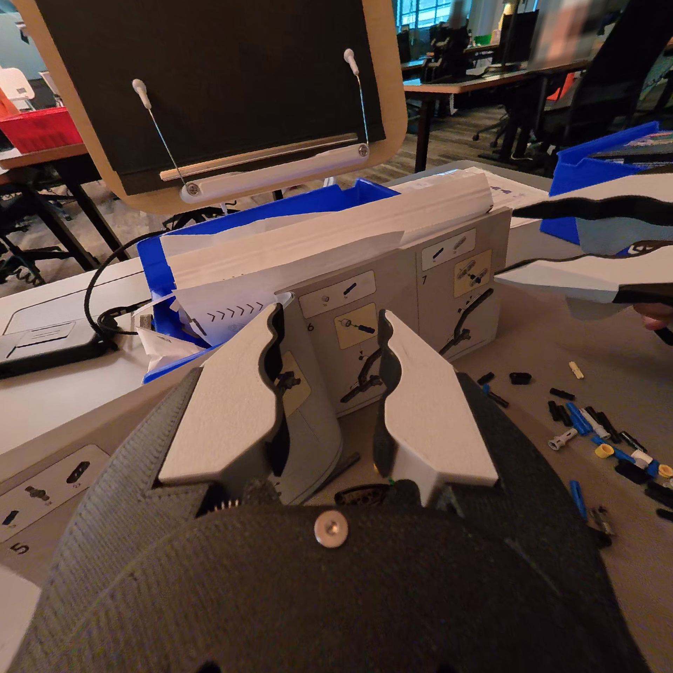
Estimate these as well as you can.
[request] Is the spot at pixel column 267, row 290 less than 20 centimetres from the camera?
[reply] yes
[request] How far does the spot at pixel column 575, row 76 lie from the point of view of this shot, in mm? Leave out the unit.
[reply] 2687
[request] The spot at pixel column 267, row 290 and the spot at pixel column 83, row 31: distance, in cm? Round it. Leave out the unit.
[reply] 29
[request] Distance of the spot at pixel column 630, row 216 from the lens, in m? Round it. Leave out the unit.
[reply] 0.18
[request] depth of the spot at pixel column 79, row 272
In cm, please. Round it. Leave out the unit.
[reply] 197
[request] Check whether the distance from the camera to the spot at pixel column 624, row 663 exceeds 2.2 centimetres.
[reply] yes
